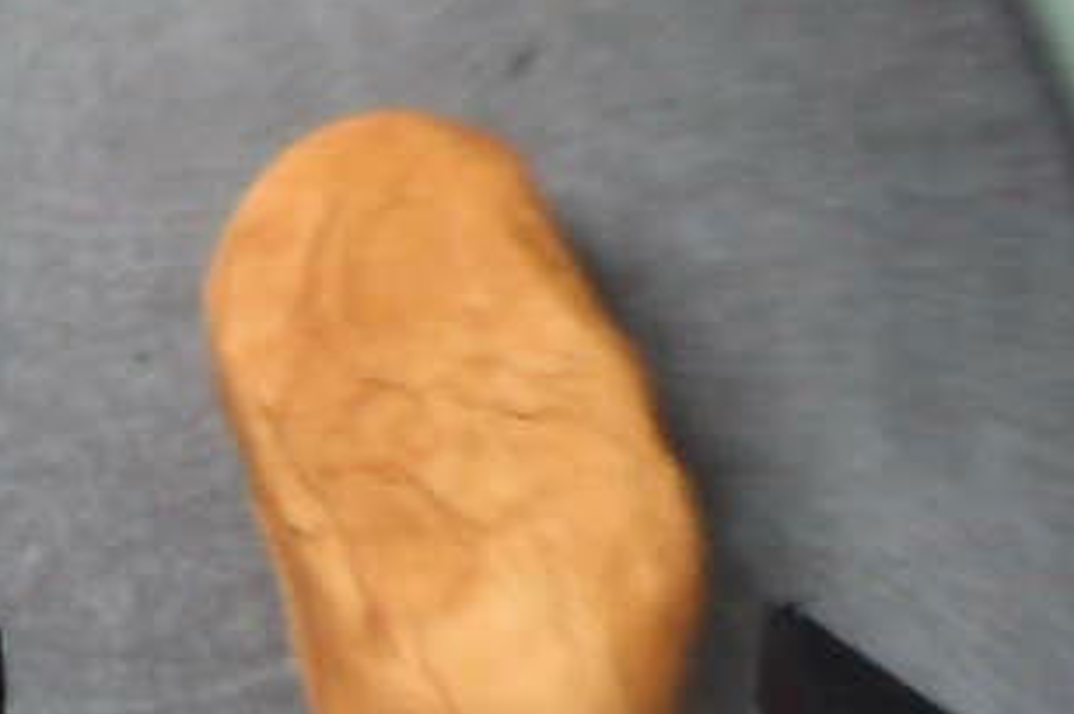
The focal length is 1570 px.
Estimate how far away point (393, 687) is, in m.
0.170
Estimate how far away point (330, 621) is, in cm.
17.4
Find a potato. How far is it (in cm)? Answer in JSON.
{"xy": [477, 519], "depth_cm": 17.4}
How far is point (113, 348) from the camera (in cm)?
23.0
